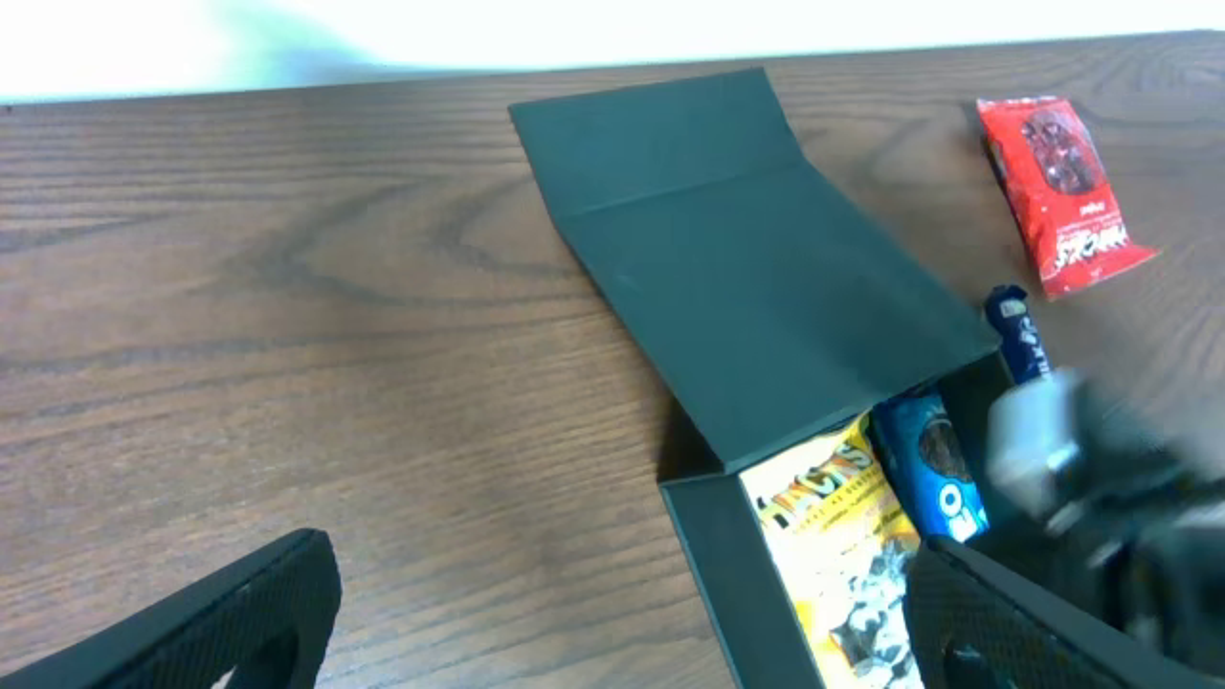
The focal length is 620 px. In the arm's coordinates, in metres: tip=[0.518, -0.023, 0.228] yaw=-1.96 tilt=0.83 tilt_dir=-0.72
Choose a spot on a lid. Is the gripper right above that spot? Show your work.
Lid: pixel (789, 318)
Where the gripper would land: (452, 550)
Error right in the image ≈ 0.163 m
Error up in the image ≈ 0.123 m
Image right, in the arm's axes = (cos(yaw), sin(yaw)) = (cos(-1.96), sin(-1.96)) = (-0.379, -0.925)
Image up, in the arm's axes = (-sin(yaw), cos(yaw)) = (0.925, -0.379)
Move = error right × image right + error up × image up = 0.163 × (-0.379, -0.925) + 0.123 × (0.925, -0.379) = (0.052, -0.197) m
New position = tip + move = (0.518, -0.023) + (0.052, -0.197) = (0.570, -0.220) m
Length of the move = √(0.052² + (-0.197)²) = 0.204 m
Lined up (within 0.02 m)? 0.204 ≥ 0.02, so no
